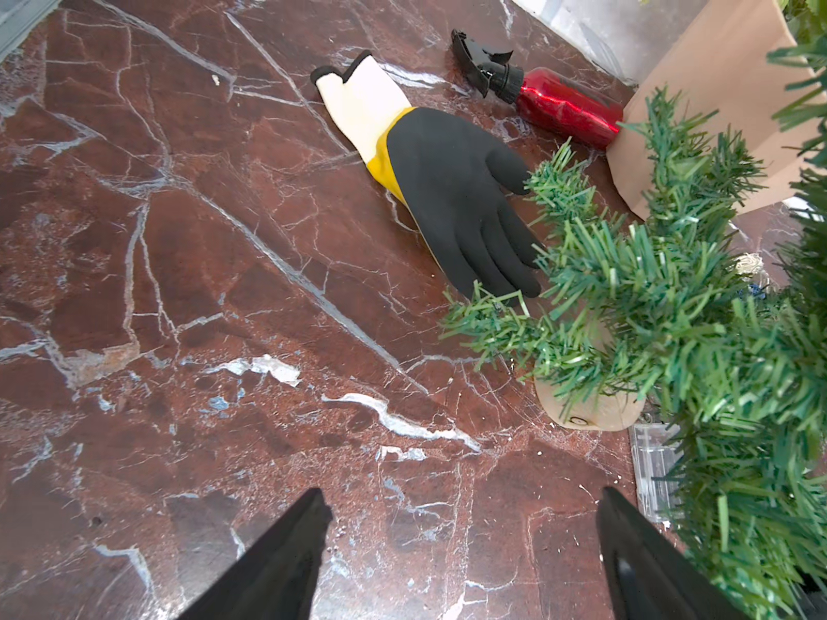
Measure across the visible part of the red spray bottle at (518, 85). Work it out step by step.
Actual size ≈ 19.1 cm
Opposite edges: (454, 54), (617, 132)
Apparent size = √((617 - 454)² + (132 - 54)²) = 181 px
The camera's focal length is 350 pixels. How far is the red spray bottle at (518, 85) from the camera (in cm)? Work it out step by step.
Depth = focal length · actual size / apparent size = 350 · 19.1 / 181 = 36.9 cm
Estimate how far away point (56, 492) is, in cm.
18.5
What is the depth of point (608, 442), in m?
0.326
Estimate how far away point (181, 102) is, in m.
0.254
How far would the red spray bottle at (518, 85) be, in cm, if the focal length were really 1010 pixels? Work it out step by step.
Depth = focal length · actual size / apparent size = 1010 · 19.1 / 181 = 106.6 cm
